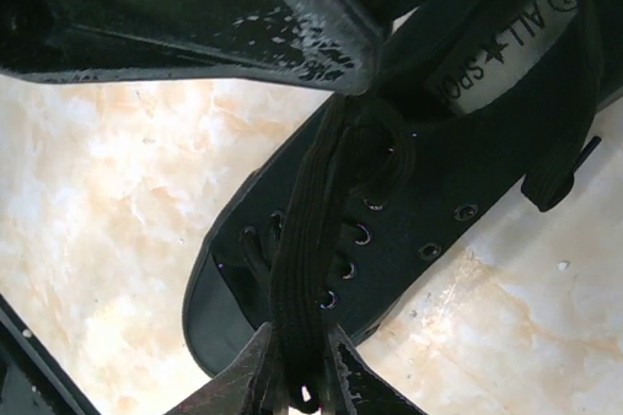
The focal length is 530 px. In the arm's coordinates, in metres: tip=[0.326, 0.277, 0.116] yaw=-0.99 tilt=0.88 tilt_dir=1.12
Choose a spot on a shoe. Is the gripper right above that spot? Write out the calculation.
Shoe: pixel (511, 58)
Going straight down, the gripper lands at: (385, 293)
Gap right in the image ≈ 0.041 m
Gap up in the image ≈ 0.081 m
Image right, in the arm's axes = (cos(yaw), sin(yaw)) = (cos(-0.99), sin(-0.99)) = (0.549, -0.836)
Image up, in the arm's axes = (-sin(yaw), cos(yaw)) = (0.836, 0.549)
Move = gap right * image right + gap up * image up = 0.041 * (0.549, -0.836) + 0.081 * (0.836, 0.549) = (0.090, 0.010) m
New position = tip + move = (0.326, 0.277) + (0.090, 0.010) = (0.416, 0.287) m
Distance to move = sqrt(0.090^2 + 0.010^2) = 0.091 m
Lined up (within 0.02 m)? 0.091 >= 0.02, so no
